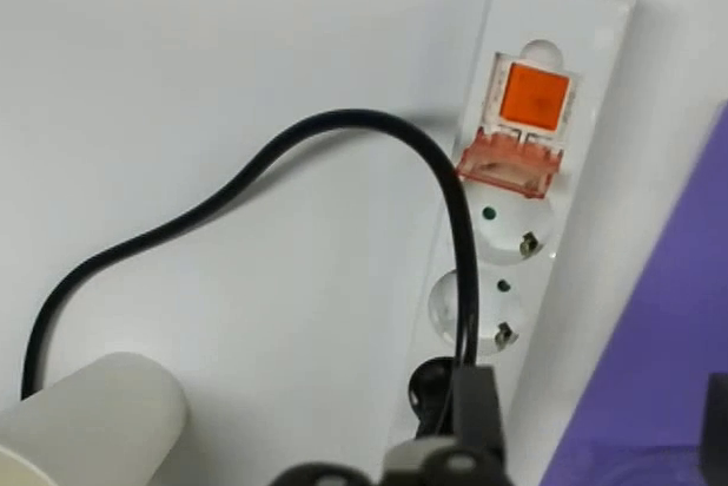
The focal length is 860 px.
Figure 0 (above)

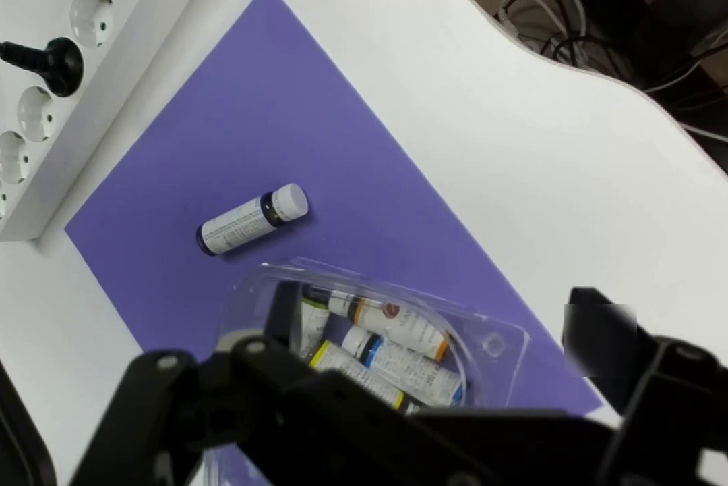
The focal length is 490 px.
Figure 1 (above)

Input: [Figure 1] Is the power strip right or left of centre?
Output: Left.
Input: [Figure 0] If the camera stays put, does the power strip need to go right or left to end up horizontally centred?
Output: Left.
